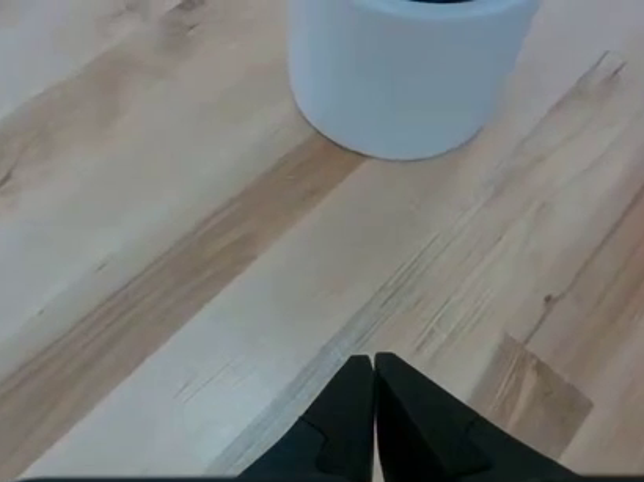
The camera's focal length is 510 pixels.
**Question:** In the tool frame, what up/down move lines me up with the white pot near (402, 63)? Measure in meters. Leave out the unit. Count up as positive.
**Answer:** 0.069

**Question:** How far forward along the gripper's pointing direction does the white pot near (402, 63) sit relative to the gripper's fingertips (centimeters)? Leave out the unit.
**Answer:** 9.6

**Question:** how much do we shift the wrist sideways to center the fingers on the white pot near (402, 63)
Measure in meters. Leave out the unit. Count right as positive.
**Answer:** 0.016

